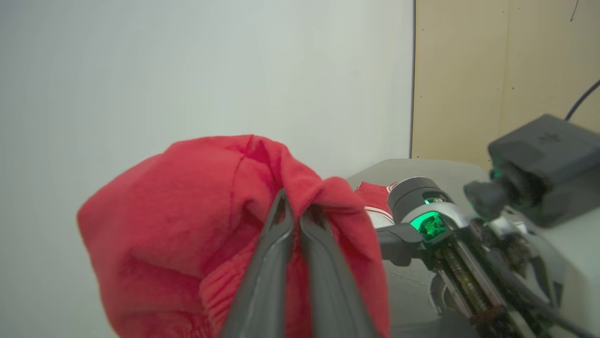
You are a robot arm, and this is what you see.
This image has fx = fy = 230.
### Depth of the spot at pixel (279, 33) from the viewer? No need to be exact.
71cm

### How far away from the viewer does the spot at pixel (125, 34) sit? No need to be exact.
45cm

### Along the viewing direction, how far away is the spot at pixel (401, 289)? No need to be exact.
44cm

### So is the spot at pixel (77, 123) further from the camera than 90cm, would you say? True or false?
false

